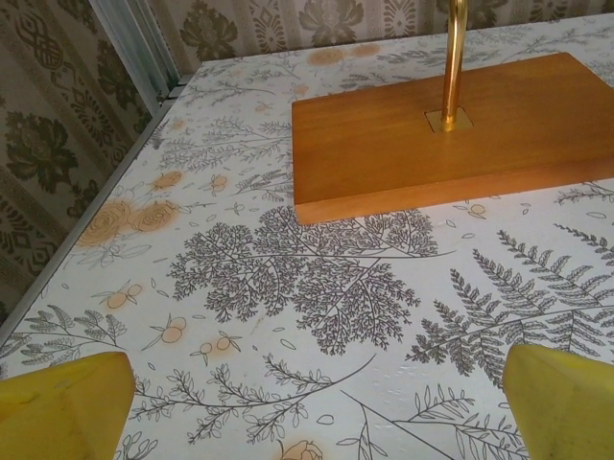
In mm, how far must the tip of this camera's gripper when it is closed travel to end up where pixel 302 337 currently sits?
90

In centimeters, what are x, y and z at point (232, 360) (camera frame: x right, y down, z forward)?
(-3.8, 6.3, 18.1)

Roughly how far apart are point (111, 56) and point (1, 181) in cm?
19.3

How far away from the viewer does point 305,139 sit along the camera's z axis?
0.26 m

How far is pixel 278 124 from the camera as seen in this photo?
31.5 centimetres

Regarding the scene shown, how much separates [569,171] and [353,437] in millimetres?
184

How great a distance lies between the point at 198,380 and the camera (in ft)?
0.58

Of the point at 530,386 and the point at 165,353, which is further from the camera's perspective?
the point at 165,353

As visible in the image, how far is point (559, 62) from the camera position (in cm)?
26.9

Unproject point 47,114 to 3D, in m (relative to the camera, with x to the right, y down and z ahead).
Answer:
(-0.234, -0.104, 0.329)

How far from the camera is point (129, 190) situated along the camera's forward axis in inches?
11.45

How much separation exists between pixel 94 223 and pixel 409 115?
0.24m

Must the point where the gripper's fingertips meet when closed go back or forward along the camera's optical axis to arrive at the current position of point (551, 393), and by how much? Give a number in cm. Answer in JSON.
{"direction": "back", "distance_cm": 1.7}

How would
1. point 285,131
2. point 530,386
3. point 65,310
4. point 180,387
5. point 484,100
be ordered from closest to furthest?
point 530,386 < point 180,387 < point 65,310 < point 484,100 < point 285,131

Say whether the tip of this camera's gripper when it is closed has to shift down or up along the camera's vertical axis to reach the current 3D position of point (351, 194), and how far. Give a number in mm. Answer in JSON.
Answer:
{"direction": "up", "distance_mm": 56}

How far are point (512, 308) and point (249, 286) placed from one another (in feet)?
0.44

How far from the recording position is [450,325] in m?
0.17

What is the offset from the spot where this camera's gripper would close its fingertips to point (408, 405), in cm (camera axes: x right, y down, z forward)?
(3.9, 3.8, 6.0)

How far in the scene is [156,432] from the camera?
0.538ft

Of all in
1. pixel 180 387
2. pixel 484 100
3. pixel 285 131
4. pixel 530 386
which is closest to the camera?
pixel 530 386

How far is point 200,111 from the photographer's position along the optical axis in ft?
1.16

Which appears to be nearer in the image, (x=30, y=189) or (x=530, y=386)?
(x=530, y=386)

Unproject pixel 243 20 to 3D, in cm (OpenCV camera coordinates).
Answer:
(-7.4, -23.3, 41.1)

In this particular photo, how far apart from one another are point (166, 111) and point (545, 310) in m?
0.40

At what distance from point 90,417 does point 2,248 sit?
0.29 meters

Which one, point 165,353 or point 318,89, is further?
point 318,89

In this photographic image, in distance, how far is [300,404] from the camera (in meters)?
0.16
